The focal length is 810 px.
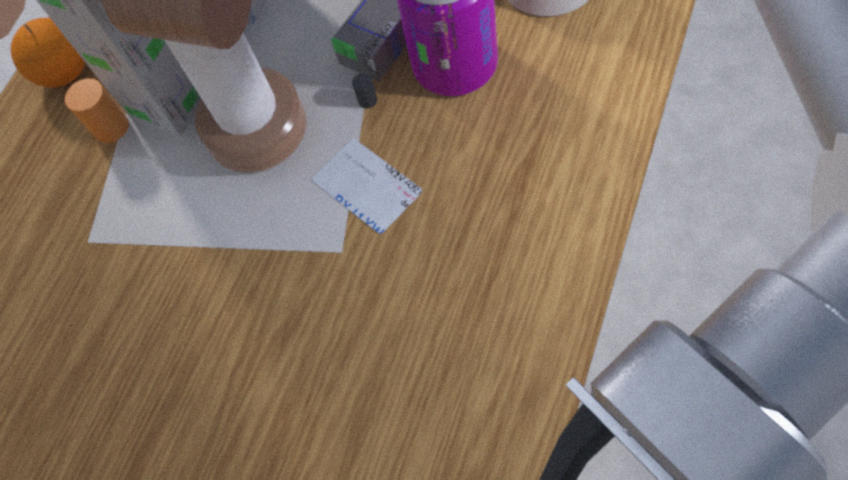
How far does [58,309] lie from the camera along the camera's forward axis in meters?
0.69

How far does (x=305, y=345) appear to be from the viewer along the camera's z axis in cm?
65.0

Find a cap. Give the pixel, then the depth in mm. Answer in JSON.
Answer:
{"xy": [364, 91], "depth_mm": 717}

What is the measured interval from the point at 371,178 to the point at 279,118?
0.10m

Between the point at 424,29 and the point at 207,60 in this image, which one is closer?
the point at 207,60

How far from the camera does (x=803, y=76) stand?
0.39 m

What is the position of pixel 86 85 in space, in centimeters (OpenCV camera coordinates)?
(-30.1, -13.8, 72.5)

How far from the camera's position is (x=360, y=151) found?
721 mm

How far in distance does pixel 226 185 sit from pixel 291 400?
0.21 meters

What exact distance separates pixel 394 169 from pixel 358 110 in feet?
0.24

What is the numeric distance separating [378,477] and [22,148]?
0.47 meters

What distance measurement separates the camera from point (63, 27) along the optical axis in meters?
0.65

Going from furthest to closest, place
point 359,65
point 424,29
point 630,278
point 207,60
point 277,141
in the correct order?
point 630,278
point 359,65
point 277,141
point 424,29
point 207,60

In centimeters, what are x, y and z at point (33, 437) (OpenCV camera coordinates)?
(-31.0, 15.7, 64.6)

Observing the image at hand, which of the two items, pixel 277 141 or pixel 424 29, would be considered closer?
pixel 424 29

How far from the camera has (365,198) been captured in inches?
27.55

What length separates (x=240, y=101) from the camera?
0.66 metres

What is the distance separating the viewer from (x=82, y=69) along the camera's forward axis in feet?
2.59
